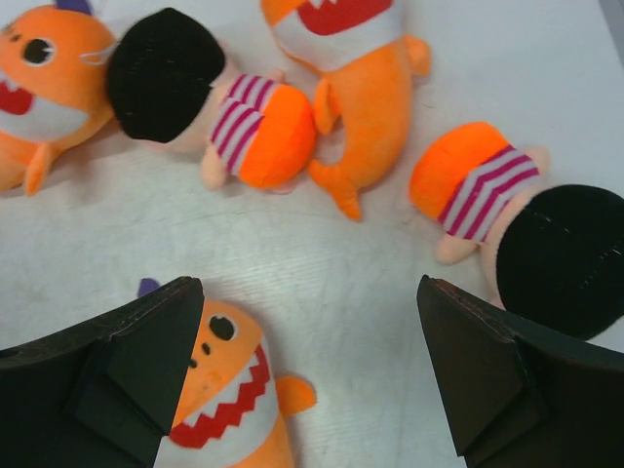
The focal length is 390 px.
Operator: If this photo were mirrored by mistake, on which side of the orange shark located at (x=235, y=407) would the orange toy located at (x=55, y=49) appear, right or left?
Robot: Right
Operator: The orange toy located at (x=55, y=49) is not as close as the orange shark located at (x=235, y=407) to which side edge of the photo, right or left?
Robot: Right
Operator: If the photo is revealed on screen with an upward wipe, which of the orange shark located at (x=235, y=407) or the orange toy located at (x=55, y=49) shows up first?
Robot: The orange shark
